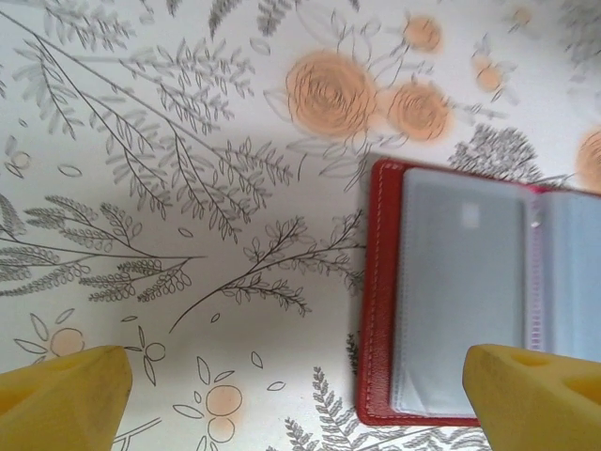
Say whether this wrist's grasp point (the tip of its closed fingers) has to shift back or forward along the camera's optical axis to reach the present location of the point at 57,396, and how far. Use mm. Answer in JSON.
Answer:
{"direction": "back", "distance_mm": 32}

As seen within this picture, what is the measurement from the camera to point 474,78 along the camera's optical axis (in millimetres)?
174

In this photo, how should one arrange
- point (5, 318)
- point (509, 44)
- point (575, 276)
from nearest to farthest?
point (5, 318) < point (575, 276) < point (509, 44)

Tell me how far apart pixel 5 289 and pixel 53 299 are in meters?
0.02

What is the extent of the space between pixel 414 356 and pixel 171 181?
0.12 m

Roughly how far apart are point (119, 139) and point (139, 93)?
0.066ft

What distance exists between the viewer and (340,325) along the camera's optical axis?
0.14m

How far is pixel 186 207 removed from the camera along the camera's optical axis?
140 millimetres

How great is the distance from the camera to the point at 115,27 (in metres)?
0.14

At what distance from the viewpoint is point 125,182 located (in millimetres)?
137

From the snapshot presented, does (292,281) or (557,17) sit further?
(557,17)

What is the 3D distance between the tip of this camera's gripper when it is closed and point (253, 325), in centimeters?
5.0

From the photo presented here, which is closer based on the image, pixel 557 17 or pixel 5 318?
pixel 5 318

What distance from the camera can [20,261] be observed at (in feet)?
0.41

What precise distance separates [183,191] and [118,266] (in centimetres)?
3.6

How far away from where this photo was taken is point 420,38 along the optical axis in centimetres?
17.1

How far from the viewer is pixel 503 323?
14.8 centimetres

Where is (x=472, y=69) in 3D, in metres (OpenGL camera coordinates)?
(0.081, 0.075, -0.174)

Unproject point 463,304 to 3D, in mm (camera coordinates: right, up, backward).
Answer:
(64, -31, -145)

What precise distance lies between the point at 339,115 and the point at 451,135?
0.05 metres

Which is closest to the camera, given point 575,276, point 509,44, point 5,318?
point 5,318

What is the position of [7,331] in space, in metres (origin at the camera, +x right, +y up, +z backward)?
(-0.101, -0.036, -0.123)

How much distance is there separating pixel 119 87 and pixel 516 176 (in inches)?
6.97

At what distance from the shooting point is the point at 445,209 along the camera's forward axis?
14.9cm

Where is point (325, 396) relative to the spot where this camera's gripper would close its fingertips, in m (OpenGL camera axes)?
(0.007, -0.031, -0.046)

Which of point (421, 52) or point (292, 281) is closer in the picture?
point (292, 281)

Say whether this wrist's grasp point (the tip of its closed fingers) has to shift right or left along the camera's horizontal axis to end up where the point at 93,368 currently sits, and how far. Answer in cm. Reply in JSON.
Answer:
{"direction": "left", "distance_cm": 4.5}
